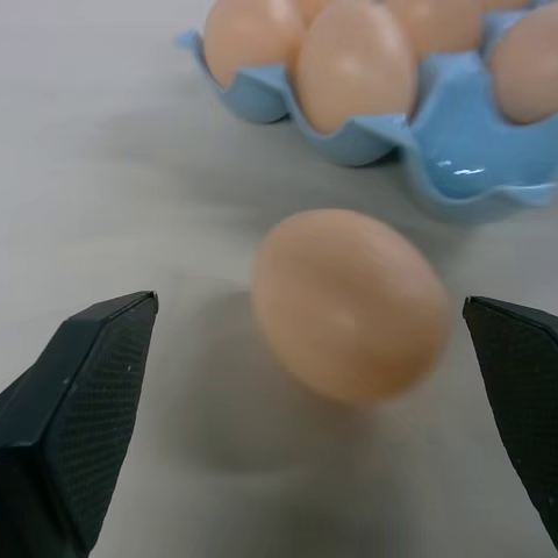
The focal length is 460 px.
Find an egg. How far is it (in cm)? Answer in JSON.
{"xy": [351, 302], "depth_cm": 9.4}
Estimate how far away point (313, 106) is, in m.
0.152
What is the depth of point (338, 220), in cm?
10.5
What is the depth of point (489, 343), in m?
0.091
